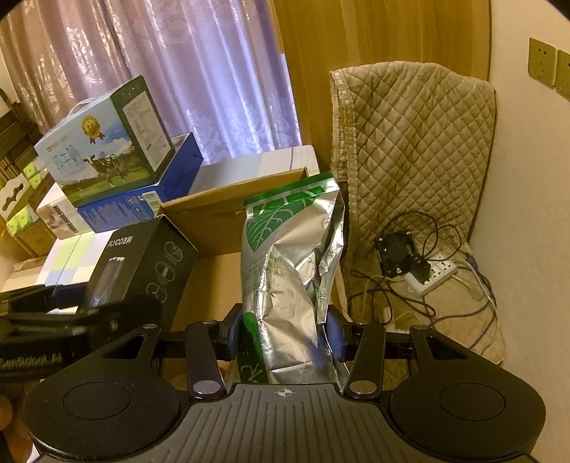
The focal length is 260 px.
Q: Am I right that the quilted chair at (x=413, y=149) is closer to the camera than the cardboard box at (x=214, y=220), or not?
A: no
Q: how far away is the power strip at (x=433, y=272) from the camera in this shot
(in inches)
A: 25.4 inches
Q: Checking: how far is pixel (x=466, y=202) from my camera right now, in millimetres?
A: 604 millimetres
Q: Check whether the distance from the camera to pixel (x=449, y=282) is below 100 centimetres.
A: yes
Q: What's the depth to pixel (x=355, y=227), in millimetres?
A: 680 millimetres
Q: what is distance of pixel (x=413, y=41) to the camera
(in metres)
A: 0.391 metres
